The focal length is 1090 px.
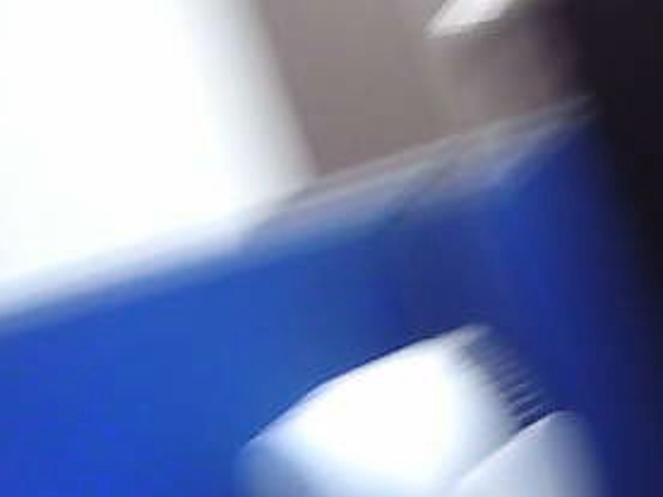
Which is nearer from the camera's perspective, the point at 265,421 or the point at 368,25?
the point at 265,421

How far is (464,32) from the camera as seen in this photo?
2.916 m

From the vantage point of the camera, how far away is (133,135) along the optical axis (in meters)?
2.804

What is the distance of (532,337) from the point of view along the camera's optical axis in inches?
40.31

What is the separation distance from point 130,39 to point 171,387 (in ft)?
6.781

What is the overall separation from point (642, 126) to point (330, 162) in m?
2.364

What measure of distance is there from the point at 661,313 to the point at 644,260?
35 millimetres

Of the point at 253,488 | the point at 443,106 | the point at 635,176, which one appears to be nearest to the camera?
the point at 635,176

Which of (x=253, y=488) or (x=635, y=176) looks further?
(x=253, y=488)

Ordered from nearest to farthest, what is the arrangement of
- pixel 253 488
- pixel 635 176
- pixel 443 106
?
pixel 635 176, pixel 253 488, pixel 443 106

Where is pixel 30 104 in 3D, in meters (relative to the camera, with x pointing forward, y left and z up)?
(2.688, 0.731, 0.347)

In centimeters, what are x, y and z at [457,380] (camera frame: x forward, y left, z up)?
(84.9, -9.9, -10.3)

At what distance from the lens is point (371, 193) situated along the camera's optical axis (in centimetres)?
105.9

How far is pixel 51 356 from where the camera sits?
0.858 m

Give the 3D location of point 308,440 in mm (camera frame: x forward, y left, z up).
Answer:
(895, 19, -159)

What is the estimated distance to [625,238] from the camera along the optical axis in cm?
67.7

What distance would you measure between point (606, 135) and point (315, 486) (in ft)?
1.311

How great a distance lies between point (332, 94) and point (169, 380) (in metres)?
2.144

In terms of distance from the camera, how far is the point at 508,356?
3.446ft

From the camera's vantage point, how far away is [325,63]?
298.7 centimetres

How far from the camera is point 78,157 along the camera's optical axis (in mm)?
2723

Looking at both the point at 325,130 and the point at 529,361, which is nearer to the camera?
the point at 529,361

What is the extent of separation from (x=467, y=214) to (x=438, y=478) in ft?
1.076
